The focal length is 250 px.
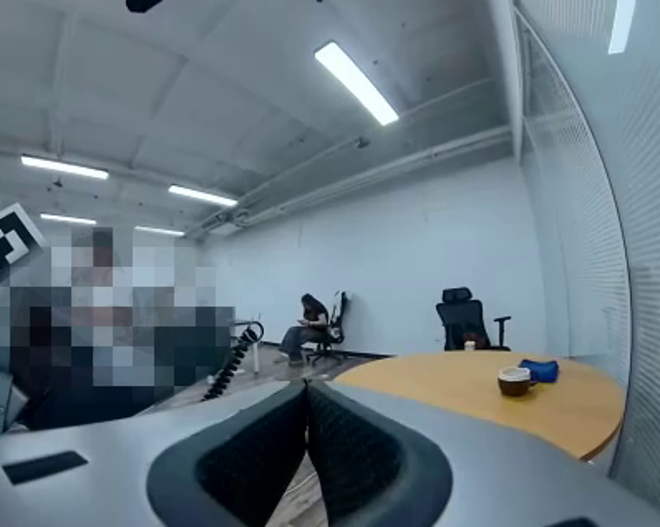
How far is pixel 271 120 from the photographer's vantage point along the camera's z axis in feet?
10.99

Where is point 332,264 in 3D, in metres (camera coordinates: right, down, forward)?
(0.044, 0.014, 4.284)

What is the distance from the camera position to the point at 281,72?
2479mm

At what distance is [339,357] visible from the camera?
12.890 ft

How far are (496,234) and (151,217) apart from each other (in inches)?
270.74

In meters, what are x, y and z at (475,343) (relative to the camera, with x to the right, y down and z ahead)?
(1.419, 0.777, 2.201)

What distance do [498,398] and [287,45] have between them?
327.8 cm

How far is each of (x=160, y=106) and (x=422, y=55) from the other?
11.157 ft

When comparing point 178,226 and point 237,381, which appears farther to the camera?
point 178,226

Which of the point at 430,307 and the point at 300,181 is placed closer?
the point at 430,307

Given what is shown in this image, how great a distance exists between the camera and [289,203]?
4.22 meters

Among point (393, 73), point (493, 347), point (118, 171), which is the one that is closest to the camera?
point (493, 347)

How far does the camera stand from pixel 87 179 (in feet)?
11.46

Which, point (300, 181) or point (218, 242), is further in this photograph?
point (218, 242)

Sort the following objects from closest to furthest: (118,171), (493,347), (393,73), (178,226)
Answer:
1. (493,347)
2. (393,73)
3. (118,171)
4. (178,226)

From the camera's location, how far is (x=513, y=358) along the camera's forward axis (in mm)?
963

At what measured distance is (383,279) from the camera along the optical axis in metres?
3.69

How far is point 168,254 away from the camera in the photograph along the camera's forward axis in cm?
527.2

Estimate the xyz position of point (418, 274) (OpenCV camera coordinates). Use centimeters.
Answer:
(123.3, 14.9, 337.7)

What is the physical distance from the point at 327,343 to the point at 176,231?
189.92 inches

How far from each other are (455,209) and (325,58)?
2.43 meters

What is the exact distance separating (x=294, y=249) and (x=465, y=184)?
3.18 meters

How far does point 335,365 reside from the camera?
11.365 ft
